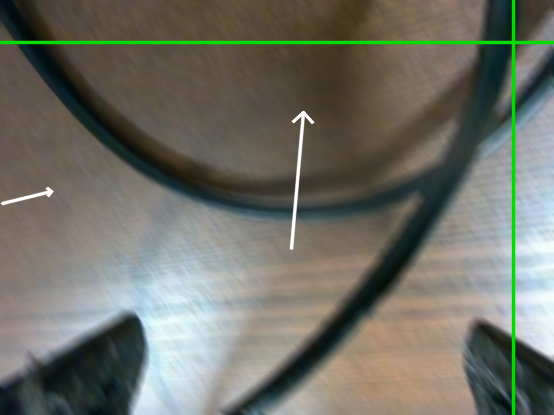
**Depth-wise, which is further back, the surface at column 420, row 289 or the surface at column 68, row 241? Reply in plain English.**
For the surface at column 420, row 289 versus the surface at column 68, row 241, the deeper object is the surface at column 68, row 241.

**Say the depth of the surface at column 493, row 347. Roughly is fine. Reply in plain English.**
The z-distance from the camera to the surface at column 493, row 347 is 3 in.

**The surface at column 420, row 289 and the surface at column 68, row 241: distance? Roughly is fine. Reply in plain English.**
The distance separating the surface at column 420, row 289 and the surface at column 68, row 241 is roughly 6 in.

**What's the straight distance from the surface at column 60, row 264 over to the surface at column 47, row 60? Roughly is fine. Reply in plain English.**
Taking depth into account, the surface at column 60, row 264 and the surface at column 47, row 60 are 4 in apart.

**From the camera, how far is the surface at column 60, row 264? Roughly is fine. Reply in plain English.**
From the lens, the surface at column 60, row 264 is about 7 in away.

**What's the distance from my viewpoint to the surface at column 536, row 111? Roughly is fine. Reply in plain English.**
The surface at column 536, row 111 lies at roughly 4 in from the camera.

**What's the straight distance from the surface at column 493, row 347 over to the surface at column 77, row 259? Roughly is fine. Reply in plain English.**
The distance separating the surface at column 493, row 347 and the surface at column 77, row 259 is roughly 6 in.

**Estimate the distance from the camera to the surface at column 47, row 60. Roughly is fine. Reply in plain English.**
The estimated depth of the surface at column 47, row 60 from the camera is 5 in.

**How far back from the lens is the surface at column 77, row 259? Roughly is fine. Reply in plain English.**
The camera sees the surface at column 77, row 259 at a depth of 7 in.

